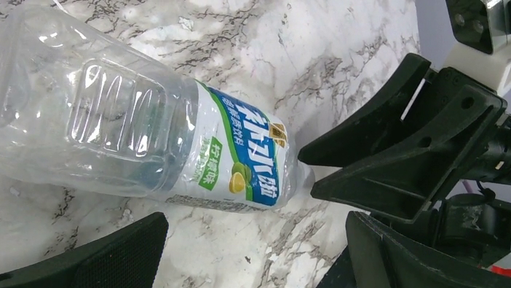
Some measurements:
Which direction, right or left, in the camera's frame, would you tell someone to slide the bottle near column 101, row 124 so it sits level with the gripper side to side?
Answer:
right
In photo terms, if a rope tied to the bottle near column 101, row 124 is pulled leftwards, does the bottle near column 101, row 124 move away from the centre or toward the centre?
Answer:
away from the centre
